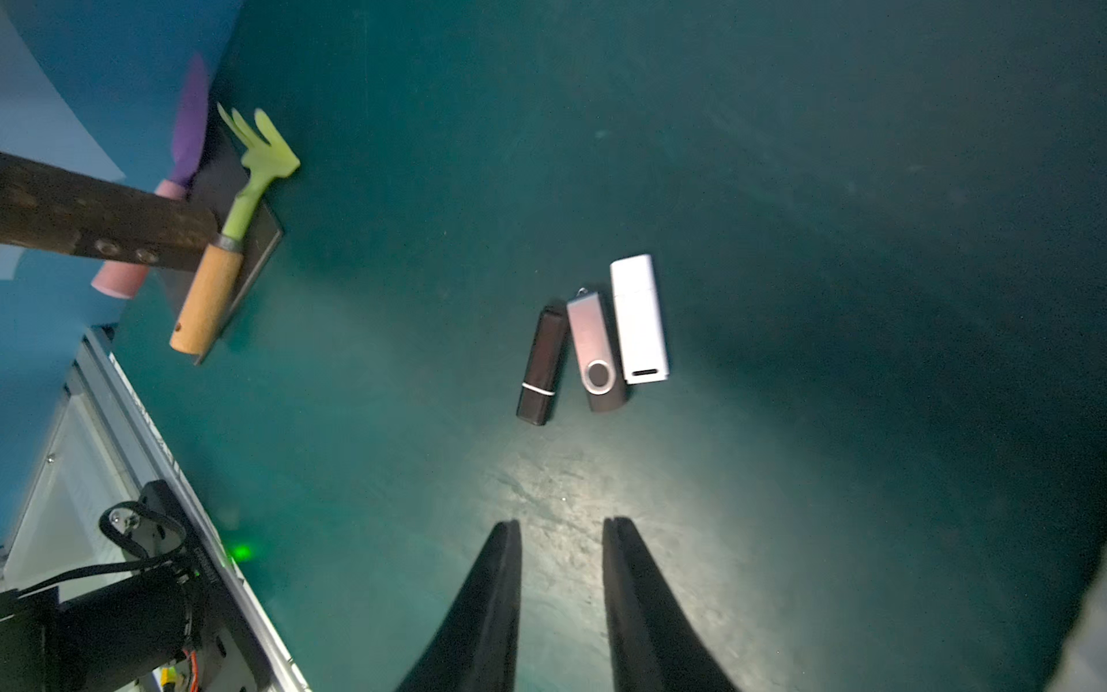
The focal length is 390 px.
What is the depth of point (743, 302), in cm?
17.6
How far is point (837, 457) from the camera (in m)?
0.157
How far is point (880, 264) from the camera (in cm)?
15.8
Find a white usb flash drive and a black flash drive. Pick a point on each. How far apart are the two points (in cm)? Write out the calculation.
White usb flash drive: at (632, 272), depth ≈ 19.0 cm
Black flash drive: at (543, 366), depth ≈ 20.1 cm
Difference in the image plane ≈ 6.1 cm
Depth difference = 20.1 − 19.0 = 1.1 cm
Total distance = √(difference in the image plane² + depth difference²) = √(6.1² + 1.1²) = 6.2 cm
